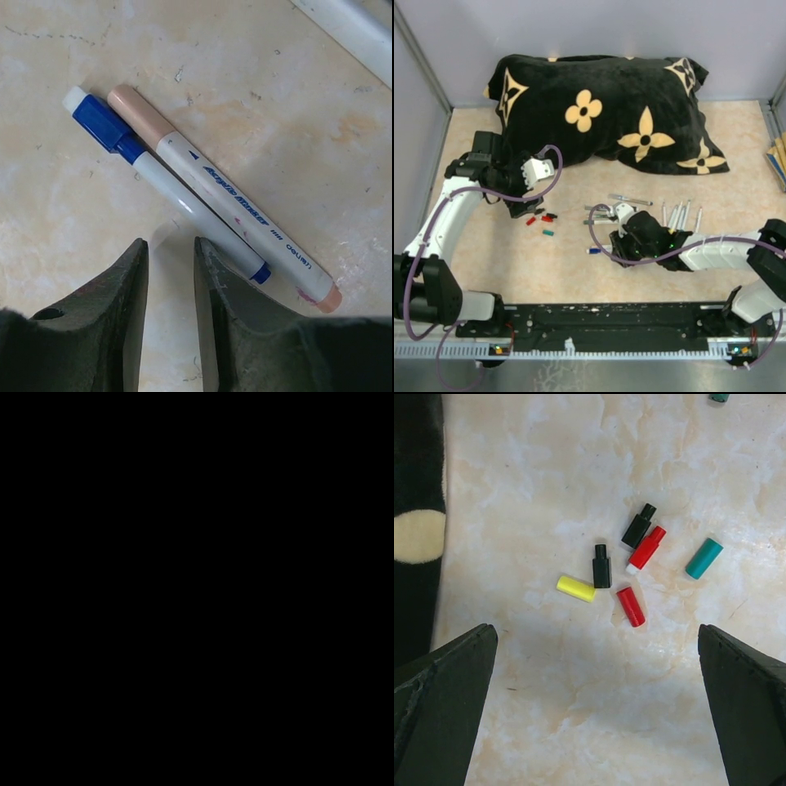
> How far from the tips of my gripper is the blue-capped pen located at column 161, row 176?
30 mm.
> How much left-right adjustment before the fingers are lined up with the green-ended pen located at column 381, row 58?
Right by 72 mm.
> By how much should the gripper move forward to bring its tips level with the green-ended pen located at column 381, row 58?
33 mm.
> How long is a straight line from the fingertips to the peach-capped pen located at column 226, row 196?
33 mm.
